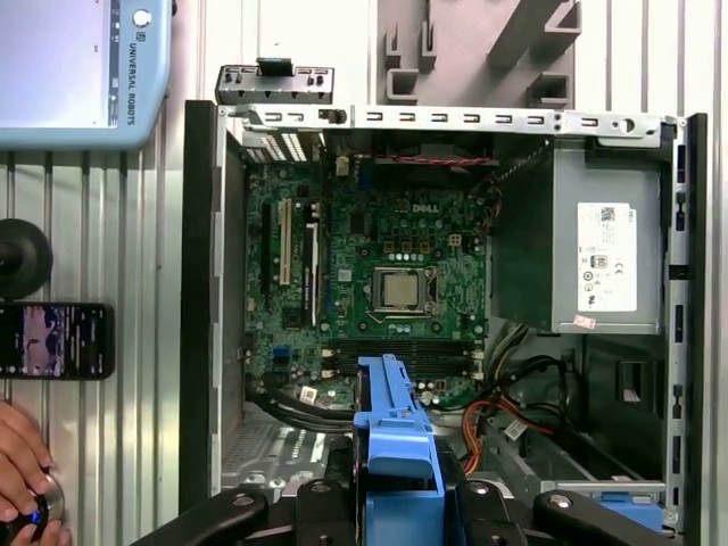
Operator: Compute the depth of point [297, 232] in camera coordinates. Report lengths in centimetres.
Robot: 45.2 cm
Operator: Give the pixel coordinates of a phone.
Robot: [56, 339]
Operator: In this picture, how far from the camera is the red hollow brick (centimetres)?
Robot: not in view
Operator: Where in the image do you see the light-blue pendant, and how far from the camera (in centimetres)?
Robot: [80, 68], 43.8 cm
